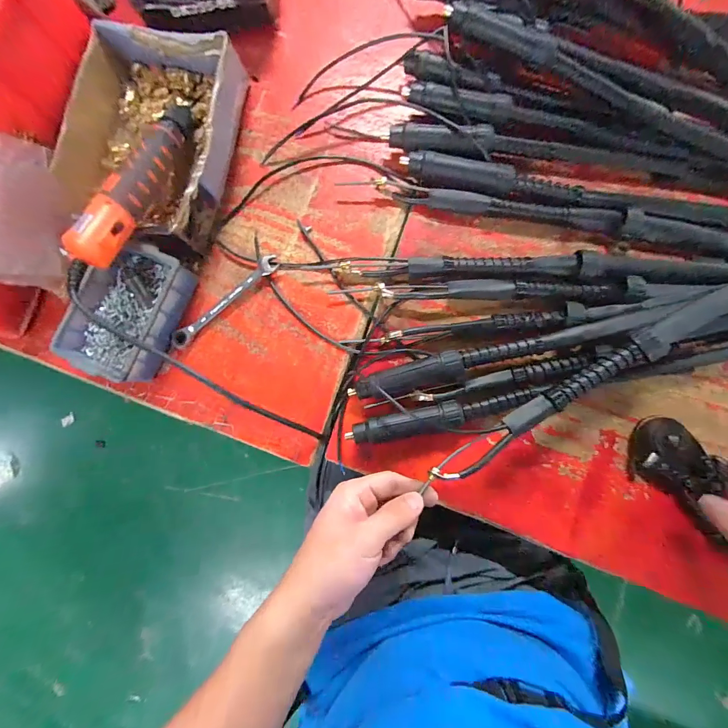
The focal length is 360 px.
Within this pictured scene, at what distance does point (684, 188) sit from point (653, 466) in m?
0.289

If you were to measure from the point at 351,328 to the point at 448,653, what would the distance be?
0.354 metres

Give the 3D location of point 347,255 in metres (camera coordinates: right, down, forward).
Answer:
(-0.018, -0.126, 0.418)

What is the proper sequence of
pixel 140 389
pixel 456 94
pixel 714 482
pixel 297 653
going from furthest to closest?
pixel 140 389, pixel 456 94, pixel 714 482, pixel 297 653

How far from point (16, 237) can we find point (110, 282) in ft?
0.305

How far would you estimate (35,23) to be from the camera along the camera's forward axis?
1.231 feet

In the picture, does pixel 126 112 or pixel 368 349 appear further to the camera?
pixel 126 112

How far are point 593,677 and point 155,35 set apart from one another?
829 millimetres

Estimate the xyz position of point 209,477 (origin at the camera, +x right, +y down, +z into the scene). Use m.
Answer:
(-0.539, 0.397, 1.262)

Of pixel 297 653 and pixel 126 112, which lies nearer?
pixel 297 653

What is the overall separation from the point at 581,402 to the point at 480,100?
34.0 centimetres

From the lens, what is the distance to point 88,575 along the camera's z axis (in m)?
1.541

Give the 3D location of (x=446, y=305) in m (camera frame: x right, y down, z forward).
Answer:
(0.091, -0.064, 0.397)

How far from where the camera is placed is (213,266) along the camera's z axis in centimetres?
43.8

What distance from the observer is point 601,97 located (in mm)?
371

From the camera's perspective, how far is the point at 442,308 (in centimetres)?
39.8

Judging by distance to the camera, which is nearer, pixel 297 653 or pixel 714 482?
pixel 297 653

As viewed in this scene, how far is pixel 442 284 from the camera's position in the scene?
39.3 cm

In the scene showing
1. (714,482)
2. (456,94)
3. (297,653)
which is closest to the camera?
(297,653)

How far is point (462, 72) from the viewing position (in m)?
0.390

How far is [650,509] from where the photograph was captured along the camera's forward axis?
355mm

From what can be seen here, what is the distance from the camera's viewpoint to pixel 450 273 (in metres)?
0.388

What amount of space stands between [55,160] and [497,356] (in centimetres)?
52.6
